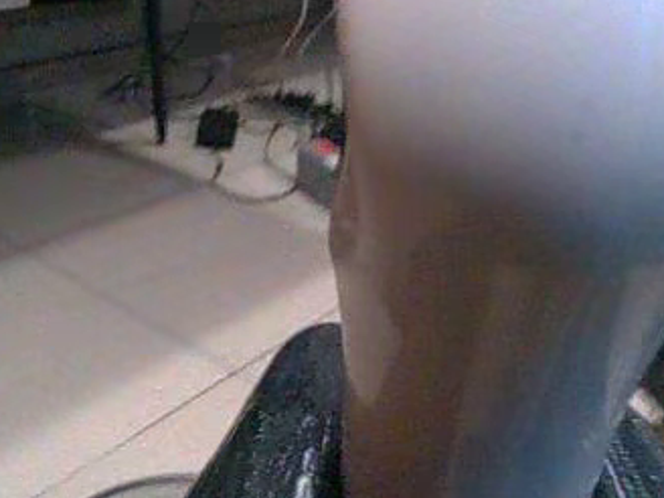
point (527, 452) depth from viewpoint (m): 0.05
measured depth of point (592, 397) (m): 0.05
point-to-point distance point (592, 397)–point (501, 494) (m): 0.01
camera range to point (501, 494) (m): 0.06
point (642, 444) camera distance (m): 0.07
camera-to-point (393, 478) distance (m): 0.06
